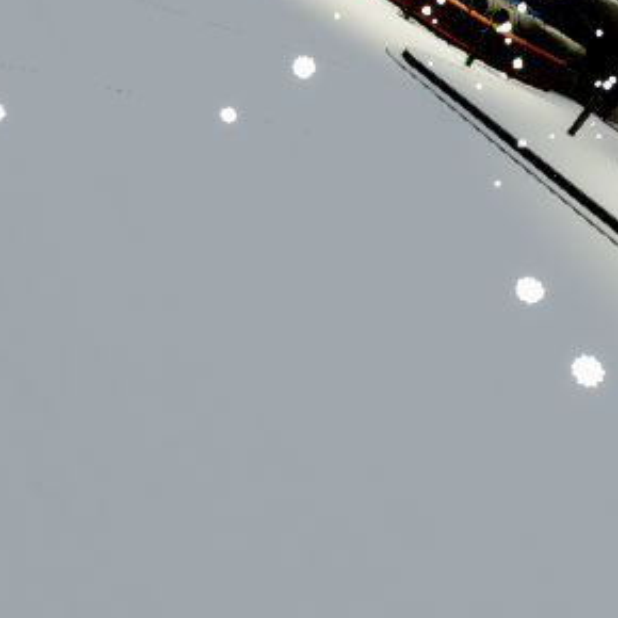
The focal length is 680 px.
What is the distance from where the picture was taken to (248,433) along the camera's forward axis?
393 cm

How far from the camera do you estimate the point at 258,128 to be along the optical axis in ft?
24.3

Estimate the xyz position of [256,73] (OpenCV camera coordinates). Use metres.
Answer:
(-0.72, -3.23, 8.90)

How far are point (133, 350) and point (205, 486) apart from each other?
879mm

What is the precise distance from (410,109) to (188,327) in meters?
8.55

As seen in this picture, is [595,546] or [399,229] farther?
[399,229]

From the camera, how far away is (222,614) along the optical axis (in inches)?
122

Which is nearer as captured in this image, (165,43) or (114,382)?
(114,382)

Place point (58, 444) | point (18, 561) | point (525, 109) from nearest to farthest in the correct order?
1. point (18, 561)
2. point (58, 444)
3. point (525, 109)

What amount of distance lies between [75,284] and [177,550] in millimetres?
1665

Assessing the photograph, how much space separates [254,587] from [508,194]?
27.7 feet

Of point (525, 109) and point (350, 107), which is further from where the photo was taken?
point (525, 109)

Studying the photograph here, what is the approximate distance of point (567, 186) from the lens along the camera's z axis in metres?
12.3

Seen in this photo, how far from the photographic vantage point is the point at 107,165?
5224 millimetres

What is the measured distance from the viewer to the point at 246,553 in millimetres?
3392

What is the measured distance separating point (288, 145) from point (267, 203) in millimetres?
1586

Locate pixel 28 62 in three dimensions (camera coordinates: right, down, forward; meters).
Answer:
(-2.54, -2.23, 5.87)

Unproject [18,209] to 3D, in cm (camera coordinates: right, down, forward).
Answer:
(-185, -65, 431)

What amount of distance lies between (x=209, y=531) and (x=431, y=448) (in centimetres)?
181

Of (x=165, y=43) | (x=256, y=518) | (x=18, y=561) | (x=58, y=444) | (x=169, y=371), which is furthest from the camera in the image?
(x=165, y=43)

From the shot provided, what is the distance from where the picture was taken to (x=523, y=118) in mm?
15300

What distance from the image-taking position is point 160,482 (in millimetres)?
3413

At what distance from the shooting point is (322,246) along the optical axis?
6031mm
